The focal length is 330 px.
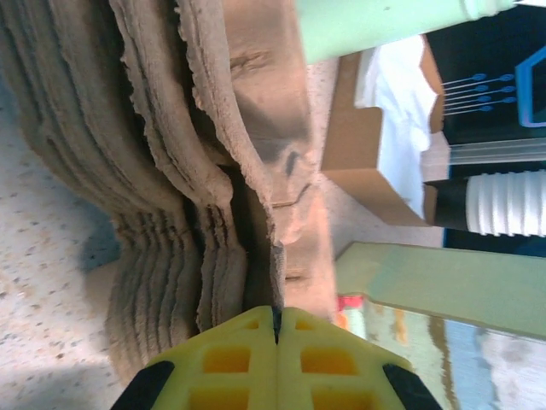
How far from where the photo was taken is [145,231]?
132 mm

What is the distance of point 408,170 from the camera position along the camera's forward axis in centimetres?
39.7

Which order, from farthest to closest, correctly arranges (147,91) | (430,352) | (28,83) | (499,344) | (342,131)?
1. (342,131)
2. (430,352)
3. (499,344)
4. (28,83)
5. (147,91)

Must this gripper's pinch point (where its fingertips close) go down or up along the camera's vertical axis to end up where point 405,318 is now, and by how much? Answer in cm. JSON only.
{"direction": "down", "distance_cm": 5.3}

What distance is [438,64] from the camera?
55.9 cm

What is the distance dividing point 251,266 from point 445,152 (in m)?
0.78

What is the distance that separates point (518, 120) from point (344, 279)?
618 millimetres

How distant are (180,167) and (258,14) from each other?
81 mm

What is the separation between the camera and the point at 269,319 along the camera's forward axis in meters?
0.08

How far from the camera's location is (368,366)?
2.42 inches

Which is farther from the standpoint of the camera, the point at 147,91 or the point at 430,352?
the point at 430,352

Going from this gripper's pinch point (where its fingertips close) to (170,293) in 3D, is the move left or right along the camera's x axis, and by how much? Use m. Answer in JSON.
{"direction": "left", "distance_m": 0.038}

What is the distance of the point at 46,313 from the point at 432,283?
26.3 centimetres

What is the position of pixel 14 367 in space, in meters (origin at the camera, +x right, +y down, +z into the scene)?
(-0.107, 0.068, 0.137)

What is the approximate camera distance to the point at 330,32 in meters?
0.22

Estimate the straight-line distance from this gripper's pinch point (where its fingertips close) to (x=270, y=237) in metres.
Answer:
0.03

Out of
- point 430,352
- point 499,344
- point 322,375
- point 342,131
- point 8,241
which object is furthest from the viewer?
point 342,131

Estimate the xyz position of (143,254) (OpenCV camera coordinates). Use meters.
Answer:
(-0.052, 0.020, 0.134)

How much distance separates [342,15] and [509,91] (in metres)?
0.55

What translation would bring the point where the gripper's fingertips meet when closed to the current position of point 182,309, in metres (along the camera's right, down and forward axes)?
(-0.032, 0.001, 0.020)

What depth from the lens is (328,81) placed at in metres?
0.33

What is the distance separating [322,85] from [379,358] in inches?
11.82

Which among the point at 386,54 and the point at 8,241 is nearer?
the point at 8,241

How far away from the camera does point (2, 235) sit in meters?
0.13

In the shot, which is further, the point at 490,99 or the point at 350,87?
the point at 490,99

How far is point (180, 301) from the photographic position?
113 millimetres

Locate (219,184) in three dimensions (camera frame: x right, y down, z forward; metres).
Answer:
(-0.016, -0.006, 0.099)
